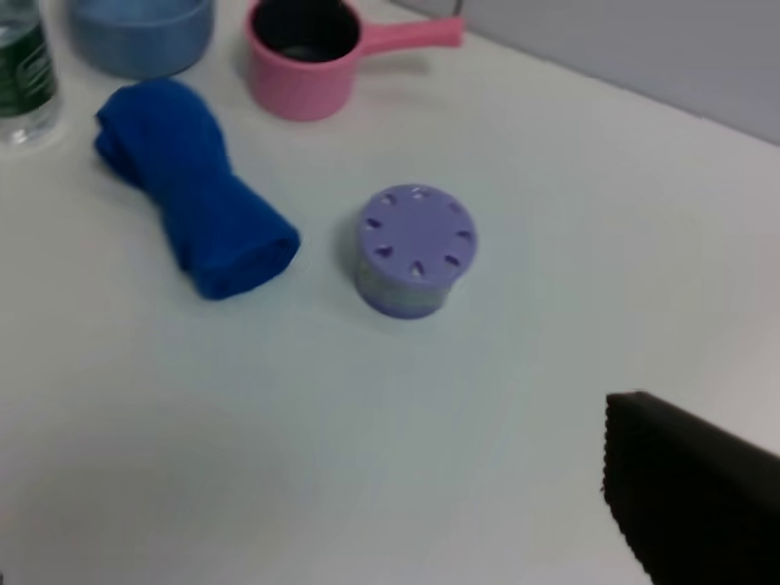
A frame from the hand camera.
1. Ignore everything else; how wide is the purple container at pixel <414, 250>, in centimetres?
I'd say 6.8 cm.
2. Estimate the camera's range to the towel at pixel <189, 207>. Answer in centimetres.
It's about 42.7 cm away.
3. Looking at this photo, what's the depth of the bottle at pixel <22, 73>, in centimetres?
It's 44.6 cm away.
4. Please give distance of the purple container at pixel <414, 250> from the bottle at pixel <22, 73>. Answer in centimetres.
I get 25.7 cm.
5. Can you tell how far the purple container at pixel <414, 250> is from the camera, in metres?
About 0.421 m.
